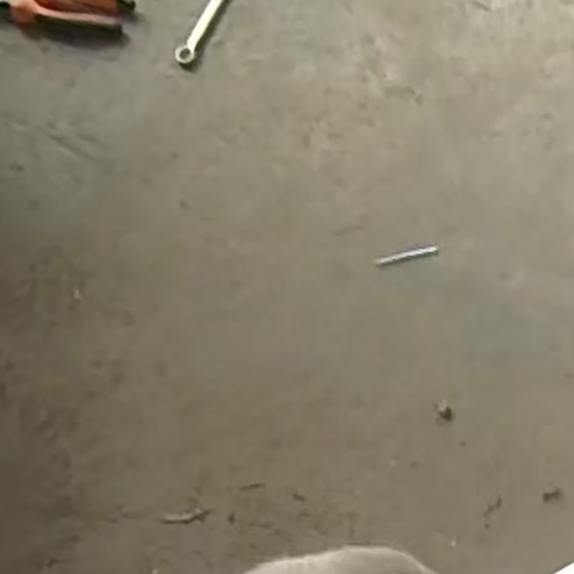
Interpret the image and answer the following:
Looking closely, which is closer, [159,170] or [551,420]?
[551,420]

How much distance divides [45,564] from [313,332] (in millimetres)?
238

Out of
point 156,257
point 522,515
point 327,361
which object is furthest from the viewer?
point 156,257

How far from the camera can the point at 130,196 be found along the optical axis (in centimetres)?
77.4

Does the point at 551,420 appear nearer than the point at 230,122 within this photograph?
Yes

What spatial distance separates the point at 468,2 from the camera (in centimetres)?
82.2

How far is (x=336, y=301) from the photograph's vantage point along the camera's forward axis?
683 mm

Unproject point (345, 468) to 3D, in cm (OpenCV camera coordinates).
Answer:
(3.9, 12.2, 61.8)

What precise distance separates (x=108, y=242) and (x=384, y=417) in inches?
10.47

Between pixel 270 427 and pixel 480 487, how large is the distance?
14.9 cm

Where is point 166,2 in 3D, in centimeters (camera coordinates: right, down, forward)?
(-10.4, -24.7, 85.4)

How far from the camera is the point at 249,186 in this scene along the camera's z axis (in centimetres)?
75.5

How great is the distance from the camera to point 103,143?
2.643 ft

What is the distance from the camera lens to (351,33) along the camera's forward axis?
817 mm

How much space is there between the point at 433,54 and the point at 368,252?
0.200 metres

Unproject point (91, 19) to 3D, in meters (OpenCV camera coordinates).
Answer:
(-0.169, -0.232, 0.856)

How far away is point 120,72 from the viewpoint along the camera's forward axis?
0.834 meters

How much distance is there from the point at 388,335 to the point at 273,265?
4.17 inches

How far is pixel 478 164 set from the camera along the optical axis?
73.6 cm

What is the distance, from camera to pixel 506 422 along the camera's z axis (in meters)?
0.623

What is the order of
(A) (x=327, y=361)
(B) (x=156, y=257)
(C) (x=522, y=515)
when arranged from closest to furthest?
(C) (x=522, y=515) < (A) (x=327, y=361) < (B) (x=156, y=257)

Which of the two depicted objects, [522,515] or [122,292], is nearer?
[522,515]

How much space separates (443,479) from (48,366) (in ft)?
0.974
